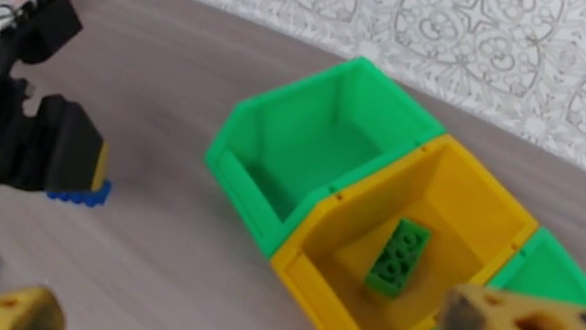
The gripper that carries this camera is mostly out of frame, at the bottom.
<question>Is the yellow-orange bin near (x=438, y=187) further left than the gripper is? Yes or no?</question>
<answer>No</answer>
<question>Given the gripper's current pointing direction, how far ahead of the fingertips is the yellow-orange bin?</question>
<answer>Roughly 23.2 centimeters</answer>
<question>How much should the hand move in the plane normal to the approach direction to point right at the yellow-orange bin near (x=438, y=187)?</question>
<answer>Right 16.6 centimeters; down 14.9 centimeters</answer>
